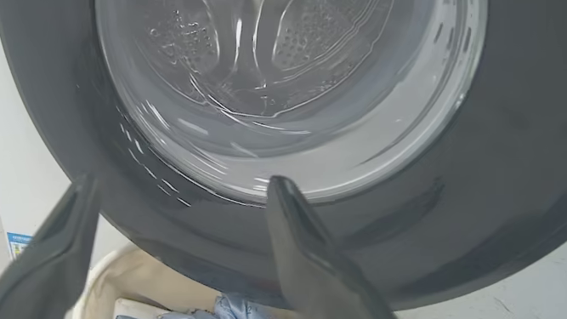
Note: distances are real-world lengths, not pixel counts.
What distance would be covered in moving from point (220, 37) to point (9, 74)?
0.233 meters

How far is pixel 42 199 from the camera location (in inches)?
19.67

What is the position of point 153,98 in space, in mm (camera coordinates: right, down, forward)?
(-145, -69, 456)

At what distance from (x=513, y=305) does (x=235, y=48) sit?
29.67 inches

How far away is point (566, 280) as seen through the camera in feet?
3.188

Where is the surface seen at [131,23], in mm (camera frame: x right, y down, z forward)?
(-156, -142, 416)

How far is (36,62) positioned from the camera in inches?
14.72

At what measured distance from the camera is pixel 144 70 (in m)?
0.444

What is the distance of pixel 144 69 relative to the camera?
443 millimetres

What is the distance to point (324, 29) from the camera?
44.3cm

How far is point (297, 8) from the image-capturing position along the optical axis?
1.426 ft

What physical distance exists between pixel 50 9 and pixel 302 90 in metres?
0.273

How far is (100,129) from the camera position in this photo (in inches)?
16.33

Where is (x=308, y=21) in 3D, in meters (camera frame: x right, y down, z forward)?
(0.024, -0.140, 0.440)

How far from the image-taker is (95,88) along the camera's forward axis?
16.17 inches
